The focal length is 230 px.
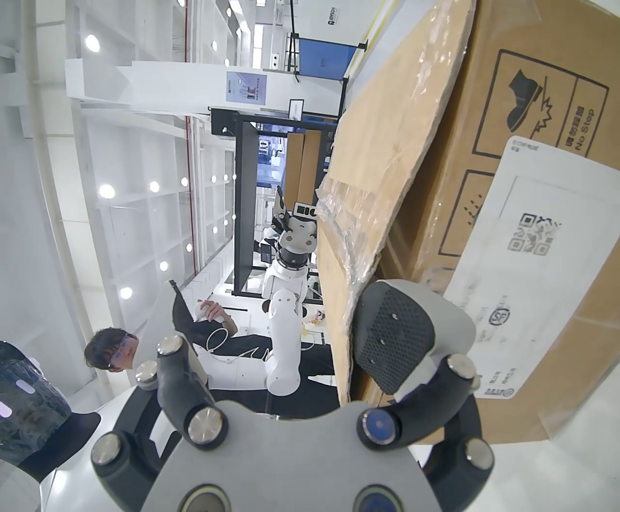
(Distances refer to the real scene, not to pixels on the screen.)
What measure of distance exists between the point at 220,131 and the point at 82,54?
1.958 metres

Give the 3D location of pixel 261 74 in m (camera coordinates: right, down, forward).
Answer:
(-0.736, -2.830, 3.649)

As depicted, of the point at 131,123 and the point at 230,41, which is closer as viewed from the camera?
the point at 131,123

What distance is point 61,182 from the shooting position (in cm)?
287.3

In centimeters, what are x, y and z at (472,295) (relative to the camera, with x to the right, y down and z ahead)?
(7.9, 2.1, 11.1)

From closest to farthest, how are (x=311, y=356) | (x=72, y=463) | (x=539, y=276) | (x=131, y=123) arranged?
(x=539, y=276) < (x=72, y=463) < (x=311, y=356) < (x=131, y=123)

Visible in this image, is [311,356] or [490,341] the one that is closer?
[490,341]

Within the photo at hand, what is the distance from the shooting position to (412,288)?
0.291 ft

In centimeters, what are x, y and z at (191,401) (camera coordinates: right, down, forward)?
(-3.1, 4.0, 6.1)

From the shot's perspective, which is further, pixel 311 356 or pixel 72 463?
pixel 311 356

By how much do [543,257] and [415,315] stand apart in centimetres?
7.6

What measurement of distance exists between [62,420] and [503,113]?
2.319 feet

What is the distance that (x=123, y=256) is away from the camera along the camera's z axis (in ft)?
12.079

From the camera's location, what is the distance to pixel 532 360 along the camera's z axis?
0.126 m

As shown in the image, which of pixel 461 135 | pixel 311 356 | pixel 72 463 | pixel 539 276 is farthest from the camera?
pixel 311 356

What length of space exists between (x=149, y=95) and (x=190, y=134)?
1390 millimetres

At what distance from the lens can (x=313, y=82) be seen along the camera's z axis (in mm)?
3841

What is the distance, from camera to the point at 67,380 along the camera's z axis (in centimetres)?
289.8

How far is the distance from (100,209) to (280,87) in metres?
3.339

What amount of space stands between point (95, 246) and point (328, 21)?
4.333 metres

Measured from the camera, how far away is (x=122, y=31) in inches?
113.62

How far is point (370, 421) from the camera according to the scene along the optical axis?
5.5cm

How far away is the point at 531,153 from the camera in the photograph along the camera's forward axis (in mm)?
85
